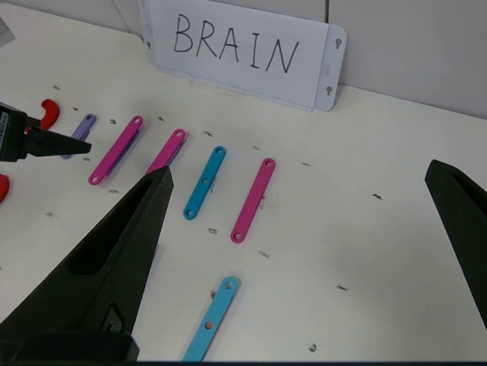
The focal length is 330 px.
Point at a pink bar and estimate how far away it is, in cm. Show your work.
Position in the image: (249, 207)
Edges: (234, 242), (271, 159)
Span in the image = sqrt((271 - 234)^2 + (242 - 159)^2) = 91 px
True span: about 12.9 cm
Distance from the camera = focal length * true span / span in the image = 330 * 12.9 / 91 = 46.8 cm
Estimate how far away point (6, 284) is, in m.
0.446
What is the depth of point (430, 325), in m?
0.365
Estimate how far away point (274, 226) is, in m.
0.436
